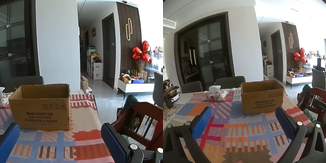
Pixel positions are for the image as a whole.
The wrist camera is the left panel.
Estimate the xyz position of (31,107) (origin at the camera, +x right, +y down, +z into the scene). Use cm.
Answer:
(-17.6, 9.2, 35.2)

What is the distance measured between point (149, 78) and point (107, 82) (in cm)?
141.0

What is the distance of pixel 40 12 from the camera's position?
50.11 inches

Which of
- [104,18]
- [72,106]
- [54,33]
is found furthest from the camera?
[104,18]

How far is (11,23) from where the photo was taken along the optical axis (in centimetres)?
131.2

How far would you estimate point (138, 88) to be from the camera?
2.31 m

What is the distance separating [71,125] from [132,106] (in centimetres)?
35.4

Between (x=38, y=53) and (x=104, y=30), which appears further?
(x=104, y=30)

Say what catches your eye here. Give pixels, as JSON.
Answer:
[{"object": "dark glass doors", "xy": [11, 41]}]

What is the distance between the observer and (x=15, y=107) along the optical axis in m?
0.34

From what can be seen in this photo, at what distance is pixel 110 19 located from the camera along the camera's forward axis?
274.1 centimetres

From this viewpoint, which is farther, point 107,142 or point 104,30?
point 104,30

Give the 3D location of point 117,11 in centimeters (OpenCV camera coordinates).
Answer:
(94.9, -169.2, 215.5)

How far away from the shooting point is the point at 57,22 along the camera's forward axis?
1370 mm

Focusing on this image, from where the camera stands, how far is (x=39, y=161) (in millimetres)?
249

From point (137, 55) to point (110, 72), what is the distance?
1.12m

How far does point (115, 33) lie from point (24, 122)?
2874 millimetres

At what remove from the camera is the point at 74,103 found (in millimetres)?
640
